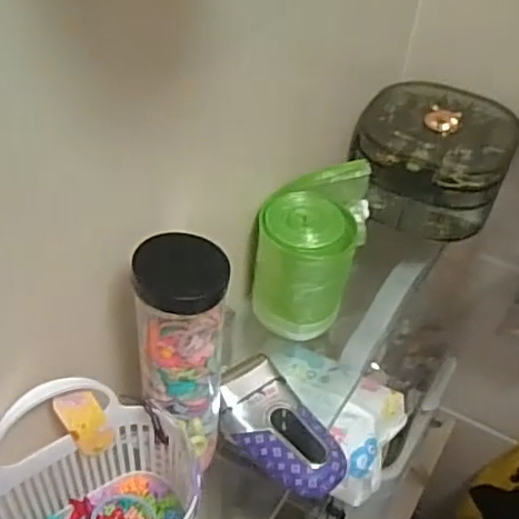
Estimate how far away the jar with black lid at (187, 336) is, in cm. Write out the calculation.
Edge pixels: (220, 247), (202, 469)
Real size ≈ 13.5 cm
Apparent size = √((220 - 202)² + (469 - 247)²) = 223 px
Focal length ≈ 660 px
Depth = focal length × real size / apparent size = 660 × 13.5 / 223 = 40.0 cm
